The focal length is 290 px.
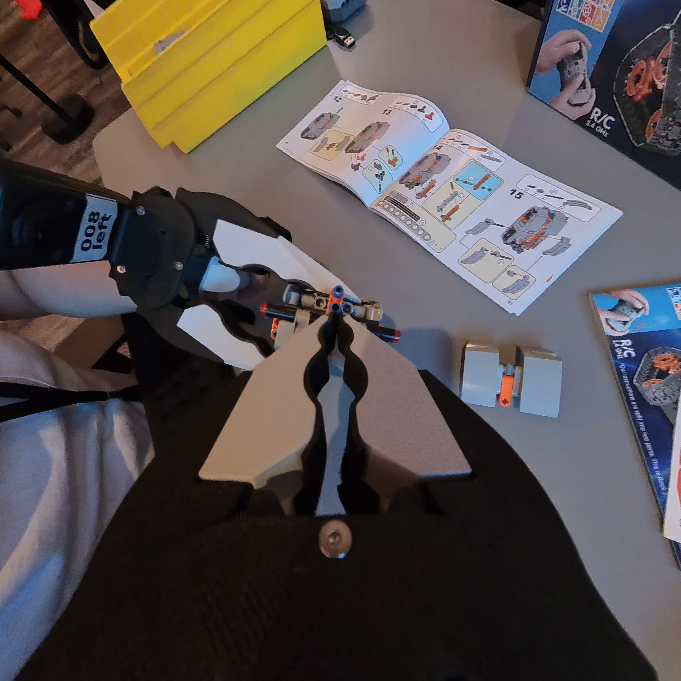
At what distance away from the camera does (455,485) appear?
63 millimetres

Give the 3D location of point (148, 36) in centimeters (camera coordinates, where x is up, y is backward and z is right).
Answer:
(47.5, -44.7, -30.0)

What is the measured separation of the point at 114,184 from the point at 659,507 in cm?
73.1

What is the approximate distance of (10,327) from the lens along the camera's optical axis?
1598mm

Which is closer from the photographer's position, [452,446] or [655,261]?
[452,446]

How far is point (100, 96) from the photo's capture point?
2109mm

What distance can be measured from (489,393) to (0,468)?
1.200 ft

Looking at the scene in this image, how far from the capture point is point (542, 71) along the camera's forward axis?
27.5 centimetres

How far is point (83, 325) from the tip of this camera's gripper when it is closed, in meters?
0.588

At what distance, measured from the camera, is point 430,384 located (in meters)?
0.090

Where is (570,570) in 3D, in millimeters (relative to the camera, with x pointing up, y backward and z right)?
(-40, -49, 40)

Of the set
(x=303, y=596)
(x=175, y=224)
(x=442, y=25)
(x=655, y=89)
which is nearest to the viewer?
(x=303, y=596)

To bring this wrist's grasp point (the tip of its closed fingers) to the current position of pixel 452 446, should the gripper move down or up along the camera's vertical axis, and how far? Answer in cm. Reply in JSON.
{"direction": "down", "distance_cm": 3.9}

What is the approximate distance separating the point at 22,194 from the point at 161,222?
68mm

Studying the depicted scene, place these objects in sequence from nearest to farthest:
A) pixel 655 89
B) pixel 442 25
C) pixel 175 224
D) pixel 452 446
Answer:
pixel 452 446
pixel 175 224
pixel 655 89
pixel 442 25

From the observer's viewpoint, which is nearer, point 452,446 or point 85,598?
point 85,598

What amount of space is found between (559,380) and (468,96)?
323mm

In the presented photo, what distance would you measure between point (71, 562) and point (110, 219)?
10.34 inches

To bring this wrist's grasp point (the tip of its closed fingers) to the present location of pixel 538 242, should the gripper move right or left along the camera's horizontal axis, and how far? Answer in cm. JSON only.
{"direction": "right", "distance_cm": 17.6}

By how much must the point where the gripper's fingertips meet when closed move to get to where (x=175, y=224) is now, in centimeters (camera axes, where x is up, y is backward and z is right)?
(5.9, -2.5, -10.1)

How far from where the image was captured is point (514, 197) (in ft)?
0.883

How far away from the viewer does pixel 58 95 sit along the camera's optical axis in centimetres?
231.4

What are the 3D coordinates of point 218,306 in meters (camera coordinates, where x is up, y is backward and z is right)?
(0.022, -0.190, -0.081)

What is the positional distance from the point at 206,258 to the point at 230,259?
0.89 inches

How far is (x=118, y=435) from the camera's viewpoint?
29.3 cm

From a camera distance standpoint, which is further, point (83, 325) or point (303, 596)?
point (83, 325)

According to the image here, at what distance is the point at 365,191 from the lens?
0.306 m
